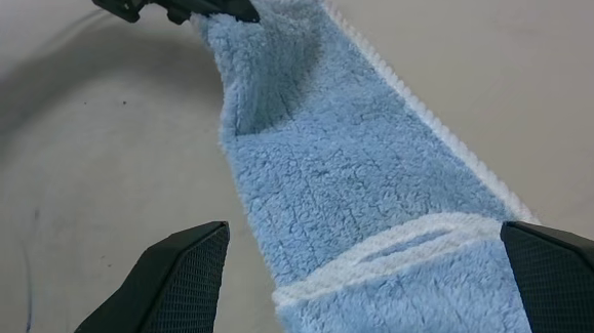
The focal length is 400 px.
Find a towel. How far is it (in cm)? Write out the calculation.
Location: (374, 212)
Edges: (267, 263), (502, 185)
Span in pixels = √((502 − 267)² + (263 − 185)²) = 248 px
Actual span ≈ 11.4 cm
Distance from the camera = focal length × actual span ÷ span in pixels = 400 × 11.4 ÷ 248 = 18.4 cm
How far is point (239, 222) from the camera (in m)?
0.200
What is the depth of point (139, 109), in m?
0.269
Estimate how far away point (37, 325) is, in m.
0.178
